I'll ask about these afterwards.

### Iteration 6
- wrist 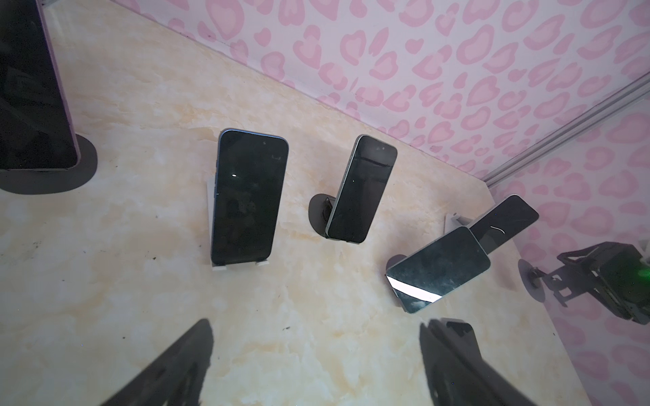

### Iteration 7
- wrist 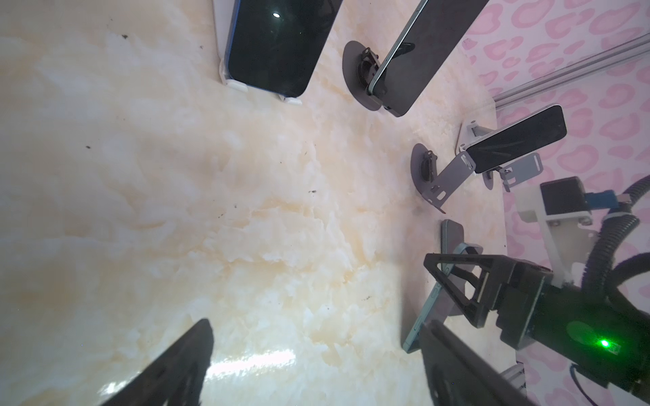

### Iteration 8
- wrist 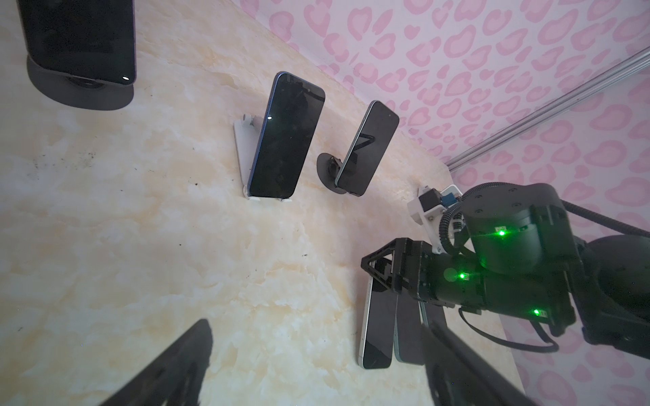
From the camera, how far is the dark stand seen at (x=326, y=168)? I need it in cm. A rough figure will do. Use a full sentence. Seen from the camera, the dark stand seen at (x=326, y=168) lies at a depth of 44 centimetres.
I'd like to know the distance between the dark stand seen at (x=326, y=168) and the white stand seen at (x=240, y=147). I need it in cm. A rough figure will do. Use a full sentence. In the real scene, the dark stand seen at (x=326, y=168) and the white stand seen at (x=240, y=147) are separated by 17 centimetres, point to point.
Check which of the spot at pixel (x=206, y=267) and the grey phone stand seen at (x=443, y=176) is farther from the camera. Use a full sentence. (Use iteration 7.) Of the spot at pixel (x=206, y=267) and the grey phone stand seen at (x=443, y=176), the camera is farther from the grey phone stand seen at (x=443, y=176).
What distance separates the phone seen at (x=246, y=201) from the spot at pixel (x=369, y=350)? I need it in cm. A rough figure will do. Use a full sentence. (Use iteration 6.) The real-world distance between the phone seen at (x=246, y=201) and the spot at pixel (x=369, y=350) is approximately 25 centimetres.
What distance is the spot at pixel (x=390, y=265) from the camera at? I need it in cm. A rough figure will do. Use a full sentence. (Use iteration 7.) The camera's distance to the spot at pixel (x=390, y=265) comes out to 29 centimetres.
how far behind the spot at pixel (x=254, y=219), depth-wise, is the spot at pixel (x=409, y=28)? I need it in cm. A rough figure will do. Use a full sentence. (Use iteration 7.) The depth gap between the spot at pixel (x=254, y=219) and the farther spot at pixel (x=409, y=28) is 4 centimetres.
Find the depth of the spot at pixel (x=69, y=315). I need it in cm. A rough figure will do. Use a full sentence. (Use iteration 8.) Seen from the camera, the spot at pixel (x=69, y=315) lies at a depth of 18 centimetres.
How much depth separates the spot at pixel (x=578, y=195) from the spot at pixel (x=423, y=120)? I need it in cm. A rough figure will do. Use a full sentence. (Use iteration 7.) Relative to the camera, the spot at pixel (x=423, y=120) is deeper than the spot at pixel (x=578, y=195) by 20 centimetres.
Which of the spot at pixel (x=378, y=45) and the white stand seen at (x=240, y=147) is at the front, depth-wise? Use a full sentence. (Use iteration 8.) Looking at the spot at pixel (x=378, y=45) and the white stand seen at (x=240, y=147), the camera sits closer to the white stand seen at (x=240, y=147).
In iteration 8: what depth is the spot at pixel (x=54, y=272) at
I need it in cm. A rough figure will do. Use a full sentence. Measured from the camera, the spot at pixel (x=54, y=272) is 18 centimetres away.
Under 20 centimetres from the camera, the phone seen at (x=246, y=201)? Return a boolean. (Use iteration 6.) False
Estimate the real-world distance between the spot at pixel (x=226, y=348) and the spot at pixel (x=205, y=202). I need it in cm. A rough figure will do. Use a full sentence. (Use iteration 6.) The estimated distance from the spot at pixel (x=205, y=202) to the spot at pixel (x=226, y=348) is 17 centimetres.
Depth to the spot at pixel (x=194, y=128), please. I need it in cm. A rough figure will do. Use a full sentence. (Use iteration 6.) The spot at pixel (x=194, y=128) lies at roughly 36 centimetres from the camera.
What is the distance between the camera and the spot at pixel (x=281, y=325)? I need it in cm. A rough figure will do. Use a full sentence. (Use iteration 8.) The camera's distance to the spot at pixel (x=281, y=325) comes out to 28 centimetres.
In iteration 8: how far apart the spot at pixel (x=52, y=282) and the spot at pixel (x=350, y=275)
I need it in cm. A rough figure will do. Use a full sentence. The Euclidean distance from the spot at pixel (x=52, y=282) to the spot at pixel (x=350, y=275) measures 33 centimetres.
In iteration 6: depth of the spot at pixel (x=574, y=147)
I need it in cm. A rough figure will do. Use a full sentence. The spot at pixel (x=574, y=147) lies at roughly 63 centimetres from the camera.
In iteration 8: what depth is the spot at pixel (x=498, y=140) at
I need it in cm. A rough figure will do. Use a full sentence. The distance from the camera to the spot at pixel (x=498, y=140) is 81 centimetres.
